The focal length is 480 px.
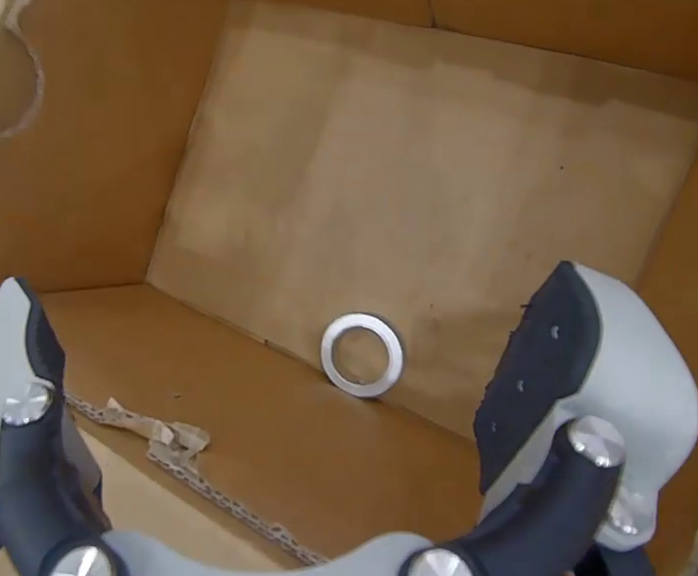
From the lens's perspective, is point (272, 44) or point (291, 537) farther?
point (272, 44)

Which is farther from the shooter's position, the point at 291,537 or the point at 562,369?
the point at 291,537

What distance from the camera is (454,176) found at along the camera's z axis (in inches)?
11.06

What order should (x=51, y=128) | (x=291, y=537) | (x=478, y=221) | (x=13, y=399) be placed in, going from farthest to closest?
(x=478, y=221), (x=51, y=128), (x=291, y=537), (x=13, y=399)

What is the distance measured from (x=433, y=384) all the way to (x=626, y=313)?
0.216 meters

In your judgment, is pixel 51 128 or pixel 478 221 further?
pixel 478 221

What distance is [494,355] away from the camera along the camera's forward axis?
28.6 centimetres

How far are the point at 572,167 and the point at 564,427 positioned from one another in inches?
8.74

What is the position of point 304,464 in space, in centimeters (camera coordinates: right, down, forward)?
(-2.1, 7.6, 21.0)

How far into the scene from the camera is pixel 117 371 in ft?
0.705

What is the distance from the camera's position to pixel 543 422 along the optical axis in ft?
0.275

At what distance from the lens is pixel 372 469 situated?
230 mm

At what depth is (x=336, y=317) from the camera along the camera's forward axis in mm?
309

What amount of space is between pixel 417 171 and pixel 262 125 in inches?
4.26

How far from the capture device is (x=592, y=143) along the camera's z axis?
0.261 metres

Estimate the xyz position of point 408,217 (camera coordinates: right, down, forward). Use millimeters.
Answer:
(33, -43, 290)

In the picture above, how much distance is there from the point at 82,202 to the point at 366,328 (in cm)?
18.9

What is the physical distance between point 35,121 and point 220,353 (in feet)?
0.529

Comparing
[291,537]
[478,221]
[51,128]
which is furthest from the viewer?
[478,221]

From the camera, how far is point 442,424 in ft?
0.978

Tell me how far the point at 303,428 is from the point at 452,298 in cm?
11.6

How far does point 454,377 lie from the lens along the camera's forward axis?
0.294 meters

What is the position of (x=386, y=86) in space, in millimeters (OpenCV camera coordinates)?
(21, -122, 283)
